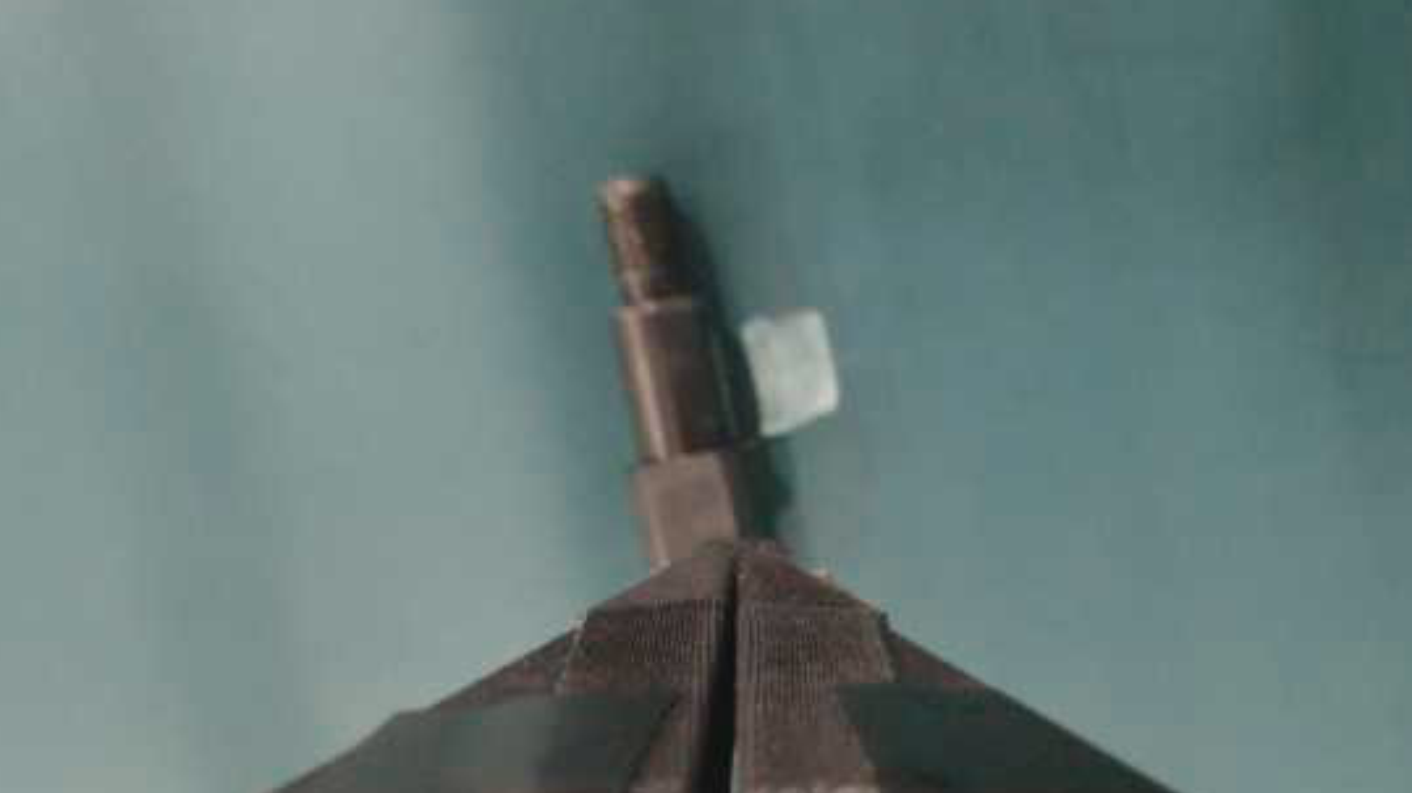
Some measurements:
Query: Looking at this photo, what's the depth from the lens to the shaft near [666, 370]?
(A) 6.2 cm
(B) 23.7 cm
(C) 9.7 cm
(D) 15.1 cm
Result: B
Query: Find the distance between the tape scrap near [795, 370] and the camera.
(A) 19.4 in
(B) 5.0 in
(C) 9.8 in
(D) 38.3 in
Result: C
